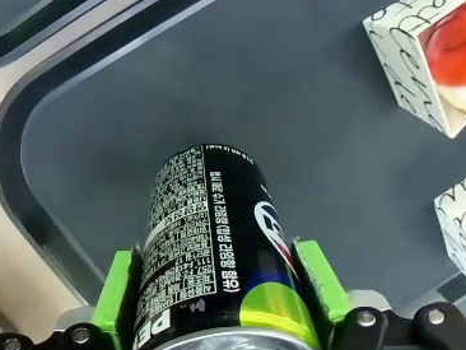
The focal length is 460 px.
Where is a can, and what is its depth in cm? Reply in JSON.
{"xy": [225, 349], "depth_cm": 9.5}
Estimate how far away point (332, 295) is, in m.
0.11
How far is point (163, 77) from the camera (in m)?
0.22
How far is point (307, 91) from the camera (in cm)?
22.8
